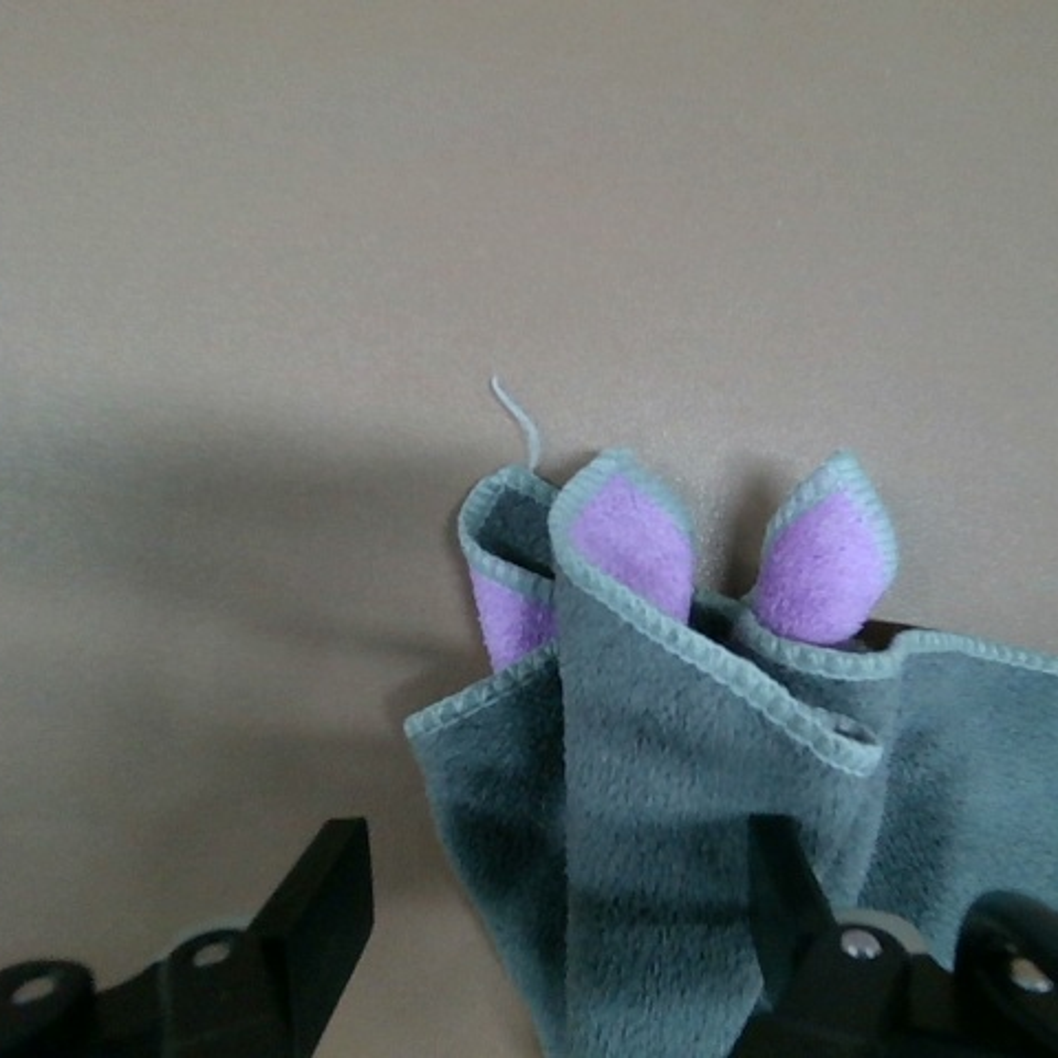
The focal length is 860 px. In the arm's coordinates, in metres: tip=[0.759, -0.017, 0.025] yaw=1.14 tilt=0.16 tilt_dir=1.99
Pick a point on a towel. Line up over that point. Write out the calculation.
Towel: pixel (779, 774)
Spot straight below the gripper: (547, 821)
Offset right in the picture ≈ 0.038 m
Offset up in the picture ≈ 0.018 m
Picture right, in the arm's axes = (cos(yaw), sin(yaw)) = (cos(1.14), sin(1.14)) = (0.418, 0.909)
Picture up, in the arm's axes = (-sin(yaw), cos(yaw)) = (-0.909, 0.418)
Move = offset right × picture right + offset up × picture up = 0.038 × (0.418, 0.909) + 0.018 × (-0.909, 0.418) = (0.000, 0.042) m
Goal = tip + move = (0.759, -0.017) + (0.000, 0.042) = (0.759, 0.025) m
Distance to move = √(0.000² + 0.042²) = 0.042 m
Already lined up (within 0.02 m)? 0.042 ≥ 0.02, so no
